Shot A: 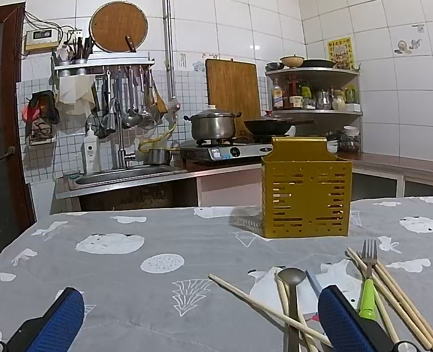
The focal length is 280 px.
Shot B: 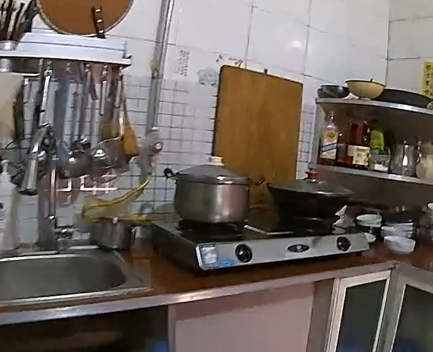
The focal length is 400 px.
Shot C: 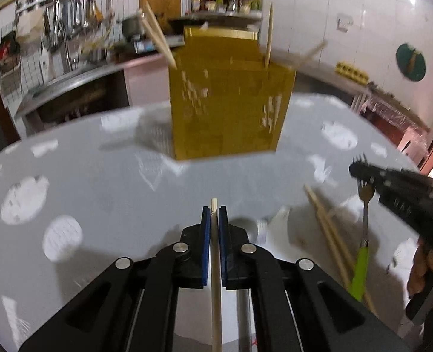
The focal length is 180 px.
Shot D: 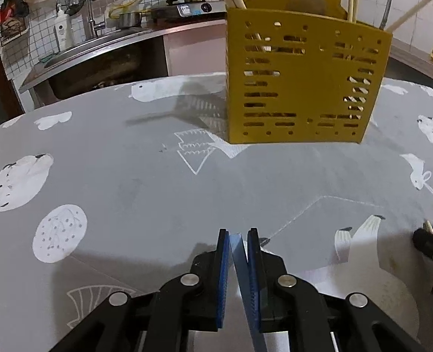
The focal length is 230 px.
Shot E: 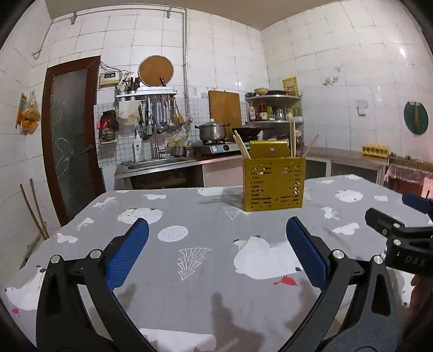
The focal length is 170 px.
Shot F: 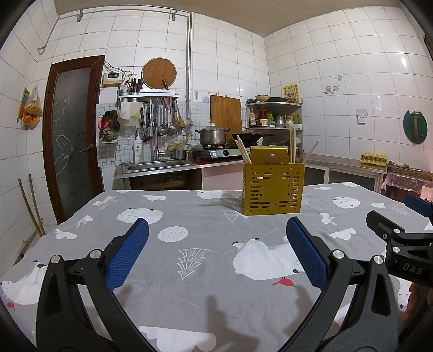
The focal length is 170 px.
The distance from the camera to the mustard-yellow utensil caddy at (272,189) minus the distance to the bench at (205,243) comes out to 4 inches.
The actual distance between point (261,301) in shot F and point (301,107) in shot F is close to 89 inches.
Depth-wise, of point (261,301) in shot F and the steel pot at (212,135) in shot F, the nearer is point (261,301) in shot F.
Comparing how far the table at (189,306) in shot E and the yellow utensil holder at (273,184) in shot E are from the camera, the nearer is the table.
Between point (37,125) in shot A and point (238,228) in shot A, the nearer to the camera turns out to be point (238,228) in shot A.
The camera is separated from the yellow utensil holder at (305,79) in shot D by 7 inches.
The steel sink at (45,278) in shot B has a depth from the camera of 39 inches.
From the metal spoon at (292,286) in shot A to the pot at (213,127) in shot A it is 50 inches.
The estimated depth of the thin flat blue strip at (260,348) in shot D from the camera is 4 inches.
